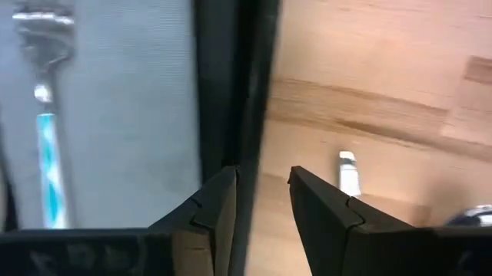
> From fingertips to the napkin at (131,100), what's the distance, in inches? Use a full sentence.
Measured at the fingertips, my distance to the napkin at (131,100) is 3.5 inches.
